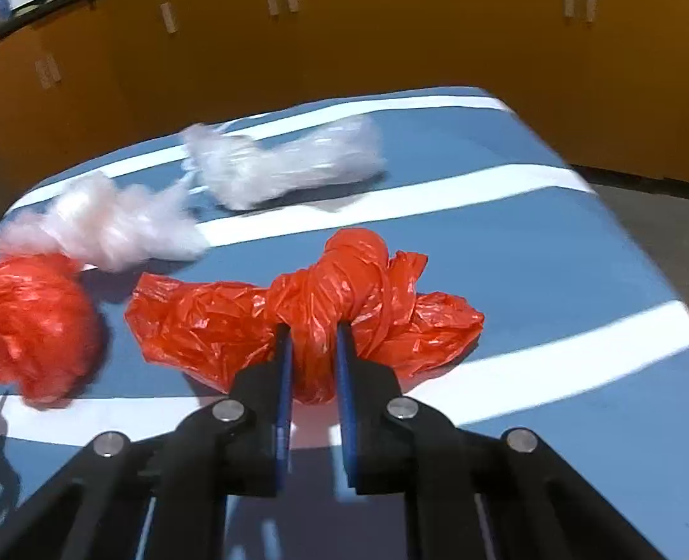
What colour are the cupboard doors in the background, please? Brown
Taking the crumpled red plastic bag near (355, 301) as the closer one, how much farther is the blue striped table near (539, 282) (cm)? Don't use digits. Six centimetres
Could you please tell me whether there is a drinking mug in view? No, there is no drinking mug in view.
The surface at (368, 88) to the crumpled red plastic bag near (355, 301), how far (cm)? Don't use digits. One hundred one centimetres
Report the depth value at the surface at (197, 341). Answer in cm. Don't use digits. Thirteen centimetres
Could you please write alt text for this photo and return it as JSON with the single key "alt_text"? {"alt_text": "A dark two-fingered gripper at a knotted red plastic bag on a blue and white striped surface, with another red bag and pale translucent bags nearby."}
